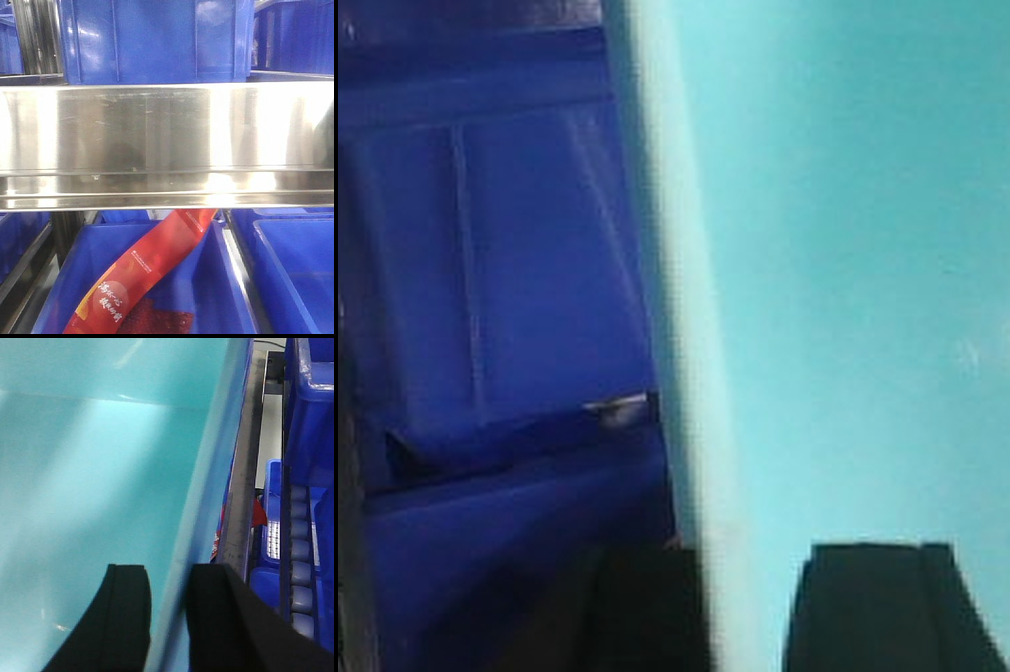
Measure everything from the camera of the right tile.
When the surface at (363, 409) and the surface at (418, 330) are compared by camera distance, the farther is the surface at (363, 409).
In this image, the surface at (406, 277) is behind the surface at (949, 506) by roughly 18.3 cm.
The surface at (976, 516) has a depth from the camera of 20.2 cm.
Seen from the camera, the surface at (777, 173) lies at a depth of 21.2 cm.
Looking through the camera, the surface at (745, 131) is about 21.2 cm away.
